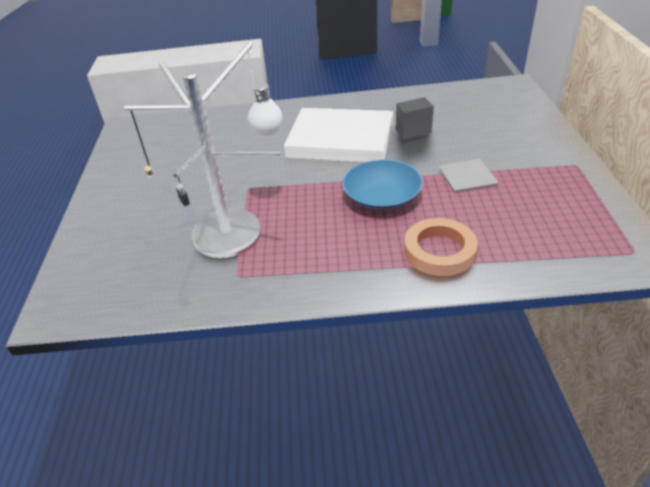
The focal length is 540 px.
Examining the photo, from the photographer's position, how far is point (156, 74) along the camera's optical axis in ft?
7.33

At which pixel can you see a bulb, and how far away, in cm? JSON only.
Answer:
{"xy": [264, 112], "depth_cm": 89.2}

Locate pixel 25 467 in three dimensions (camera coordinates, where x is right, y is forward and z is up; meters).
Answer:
(-0.844, 1.494, -0.632)

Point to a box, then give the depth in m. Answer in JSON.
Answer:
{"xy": [339, 135], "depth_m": 1.147}

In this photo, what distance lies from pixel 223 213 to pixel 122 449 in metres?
0.96

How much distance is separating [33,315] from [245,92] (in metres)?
1.66

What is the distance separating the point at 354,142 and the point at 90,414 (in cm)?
116.3

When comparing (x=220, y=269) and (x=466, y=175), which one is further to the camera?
(x=466, y=175)

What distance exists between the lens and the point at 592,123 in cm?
128.9

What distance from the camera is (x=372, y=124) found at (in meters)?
1.17

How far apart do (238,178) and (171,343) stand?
89.9 centimetres

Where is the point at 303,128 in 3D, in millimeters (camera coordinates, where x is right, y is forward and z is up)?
(-48, 1179, 250)

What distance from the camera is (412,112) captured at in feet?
3.73

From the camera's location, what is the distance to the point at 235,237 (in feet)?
3.09

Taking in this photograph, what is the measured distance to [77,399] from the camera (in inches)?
65.05

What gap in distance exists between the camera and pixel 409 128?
45.72 inches

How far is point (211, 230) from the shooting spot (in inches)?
37.84

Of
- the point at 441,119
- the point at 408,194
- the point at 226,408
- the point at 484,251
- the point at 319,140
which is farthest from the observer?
the point at 226,408

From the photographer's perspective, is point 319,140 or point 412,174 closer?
point 412,174
